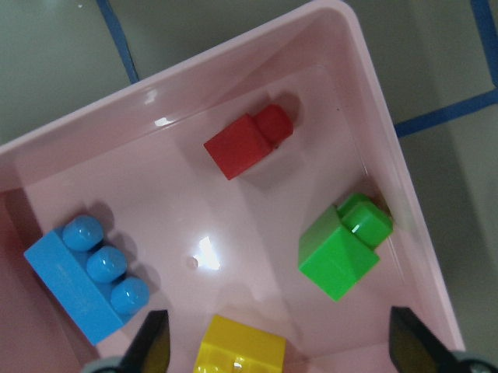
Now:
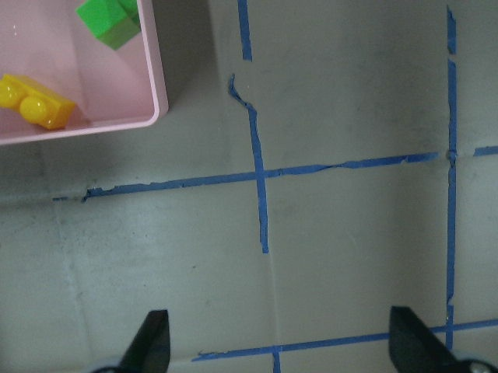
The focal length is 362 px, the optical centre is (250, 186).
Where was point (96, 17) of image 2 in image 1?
[331, 271]
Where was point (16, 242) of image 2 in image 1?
out of view
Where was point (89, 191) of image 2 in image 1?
out of view
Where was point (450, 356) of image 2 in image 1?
on the gripper
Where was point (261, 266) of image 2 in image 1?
out of view
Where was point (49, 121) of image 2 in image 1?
out of view
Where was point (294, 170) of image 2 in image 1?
out of view
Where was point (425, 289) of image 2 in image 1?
out of view
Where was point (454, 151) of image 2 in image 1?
out of view
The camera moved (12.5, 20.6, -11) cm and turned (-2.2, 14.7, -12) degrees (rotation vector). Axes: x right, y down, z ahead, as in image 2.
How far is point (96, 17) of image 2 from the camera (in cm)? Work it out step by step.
In image 1: (331, 271)
Lens distortion: small
Without the rotation = (331, 271) rotated by (2.2, -14.7, 12) degrees = (220, 260)
Shift in y = 260 - 17 = 243 px
Pixels from centre = 260 - 186 = 74 px
Depth = (focal length * move down - pixels from centre * move ahead) / shift = (362 * 20.6 - 74 * (-11)) / 243 = (7457.2 - (-814)) / 243 = 8271.2 / 243 = 34.0 cm
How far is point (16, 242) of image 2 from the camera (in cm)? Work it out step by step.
In image 1: out of view, so can't triangulate
Depth by eye: about 44.3 cm
